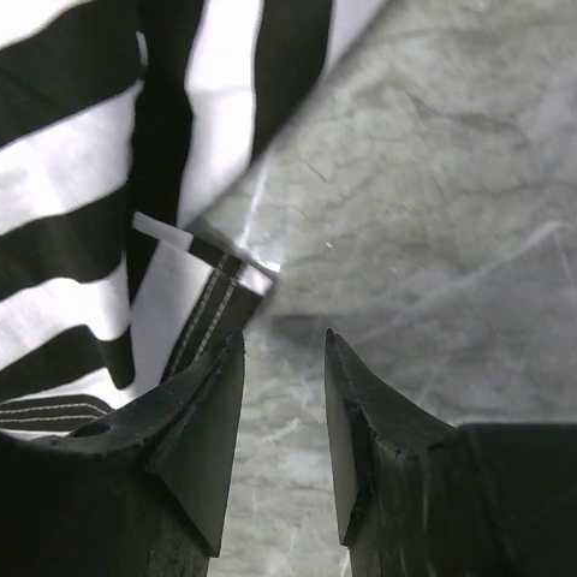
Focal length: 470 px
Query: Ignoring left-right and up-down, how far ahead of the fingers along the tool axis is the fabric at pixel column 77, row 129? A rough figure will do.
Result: About 19 millimetres
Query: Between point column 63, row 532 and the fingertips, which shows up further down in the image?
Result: Point column 63, row 532
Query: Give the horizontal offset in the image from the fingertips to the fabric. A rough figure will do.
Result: Left by 48 millimetres
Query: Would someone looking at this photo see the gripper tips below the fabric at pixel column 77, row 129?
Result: Yes
